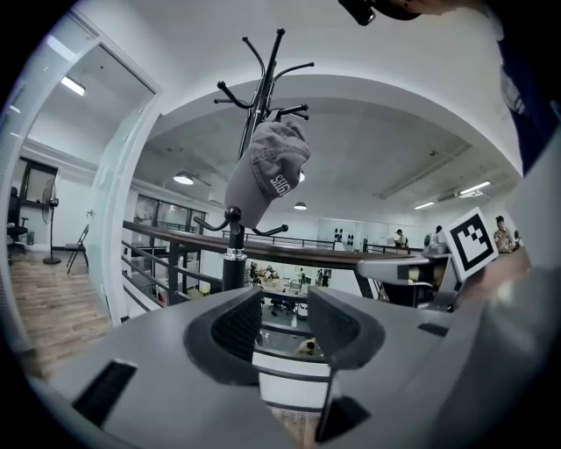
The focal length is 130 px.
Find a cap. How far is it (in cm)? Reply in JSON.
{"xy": [266, 174], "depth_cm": 22.5}
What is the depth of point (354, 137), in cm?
245.6
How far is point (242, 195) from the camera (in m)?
0.242
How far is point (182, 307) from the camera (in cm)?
6.3
